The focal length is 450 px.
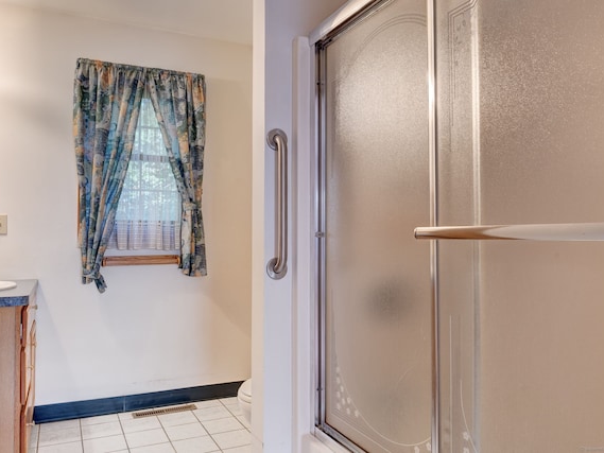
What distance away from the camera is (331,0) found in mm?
1791

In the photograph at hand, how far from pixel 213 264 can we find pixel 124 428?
1130mm

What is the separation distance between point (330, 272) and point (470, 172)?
2.26 ft

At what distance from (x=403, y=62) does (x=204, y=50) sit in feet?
7.24

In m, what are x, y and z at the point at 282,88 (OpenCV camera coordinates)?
(-0.07, -0.51, 1.68)

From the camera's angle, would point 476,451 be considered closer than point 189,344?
Yes

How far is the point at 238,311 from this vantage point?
3.22 meters

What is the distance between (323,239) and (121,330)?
186cm

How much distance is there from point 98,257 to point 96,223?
209 millimetres

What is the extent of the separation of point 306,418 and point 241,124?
7.20 ft

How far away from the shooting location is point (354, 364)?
4.90ft

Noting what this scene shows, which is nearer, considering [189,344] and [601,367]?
[601,367]

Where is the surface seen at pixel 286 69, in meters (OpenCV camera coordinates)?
(-0.06, -0.59, 1.69)

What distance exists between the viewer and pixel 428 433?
3.84ft

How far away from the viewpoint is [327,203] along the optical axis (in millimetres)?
1649

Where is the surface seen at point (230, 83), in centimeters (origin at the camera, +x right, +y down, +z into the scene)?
(-51, -102, 321)

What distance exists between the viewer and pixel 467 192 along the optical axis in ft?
3.56

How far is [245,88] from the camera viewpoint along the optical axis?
10.7 feet

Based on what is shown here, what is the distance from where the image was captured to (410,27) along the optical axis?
1.28 m

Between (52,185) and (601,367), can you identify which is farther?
(52,185)

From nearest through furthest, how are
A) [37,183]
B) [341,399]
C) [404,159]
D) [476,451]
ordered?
1. [476,451]
2. [404,159]
3. [341,399]
4. [37,183]

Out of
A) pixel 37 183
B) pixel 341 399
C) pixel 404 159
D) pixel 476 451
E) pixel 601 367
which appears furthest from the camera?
pixel 37 183

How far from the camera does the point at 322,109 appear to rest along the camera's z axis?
1.68 metres
